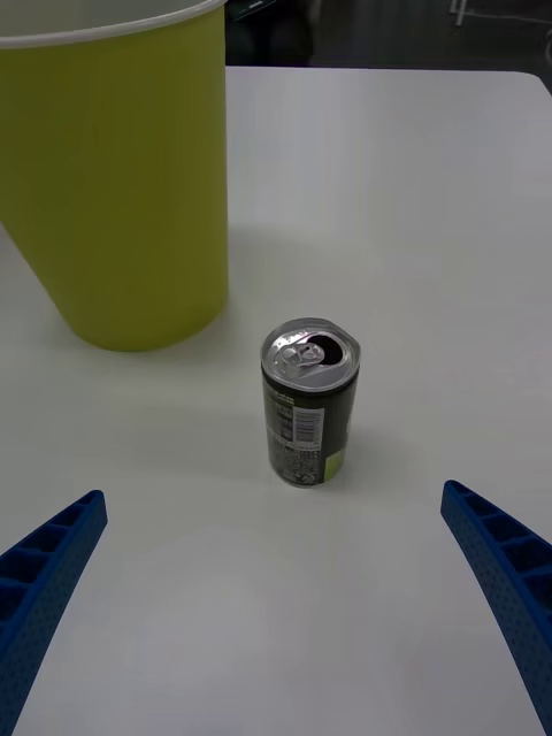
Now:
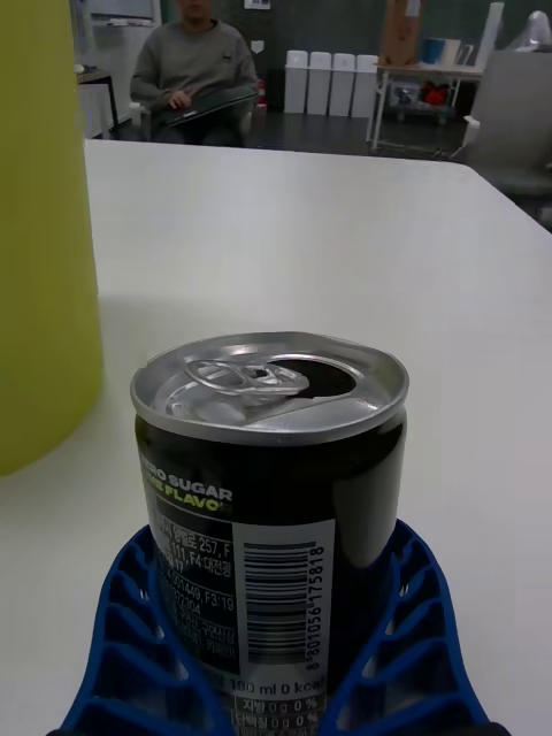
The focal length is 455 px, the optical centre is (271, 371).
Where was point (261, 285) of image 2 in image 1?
[330, 212]
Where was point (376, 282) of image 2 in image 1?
[420, 207]
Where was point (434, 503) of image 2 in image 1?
[431, 358]
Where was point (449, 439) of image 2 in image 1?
[450, 323]
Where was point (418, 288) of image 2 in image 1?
[453, 212]
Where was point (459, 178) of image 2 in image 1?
[521, 93]
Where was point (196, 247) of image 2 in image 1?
[278, 178]
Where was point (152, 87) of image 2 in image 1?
out of view
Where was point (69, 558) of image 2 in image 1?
[225, 376]
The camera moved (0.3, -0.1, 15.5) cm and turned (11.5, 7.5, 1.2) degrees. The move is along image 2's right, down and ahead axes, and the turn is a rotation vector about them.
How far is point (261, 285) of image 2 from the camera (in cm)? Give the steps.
Same point in image 1: (330, 212)
Lens distortion: small
Without the rotation = (330, 212) rotated by (-11.5, -7.5, -1.2) degrees = (266, 309)
Disparity in y = 309 − 285 = 24 px
Pixels from centre = 309 − 371 = -62 px
Depth = (focal length × move down − pixels from centre × move ahead) / disparity = (455 × (-0.1) − (-62) × 15.5) / 24 = (-45.5 − (-961)) / 24 = 915.5 / 24 = 38.1 cm
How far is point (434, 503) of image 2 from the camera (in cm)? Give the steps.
Same point in image 1: (431, 358)
Lens distortion: small
Without the rotation = (431, 358) rotated by (-11.5, -7.5, -1.2) degrees = (369, 446)
Disparity in x = 369 − 434 = -65 px
Pixels from centre = 369 − 271 = 98 px
Depth = (focal length × move right − pixels from centre × move ahead) / disparity = (455 × 0.3 − 98 × 15.5) / (-65) = (136.5 − 1519) / (-65) = -1382.5 / (-65) = 21.3 cm
